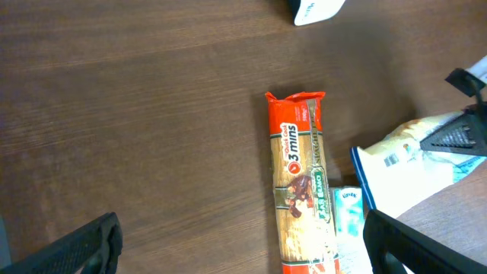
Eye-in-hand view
For alignment with the long package at 301,192, the direction of travel is right.
Projected onto the approach axis, the distance from the fingertips to the long package at 301,192 comes to 8.3 inches.
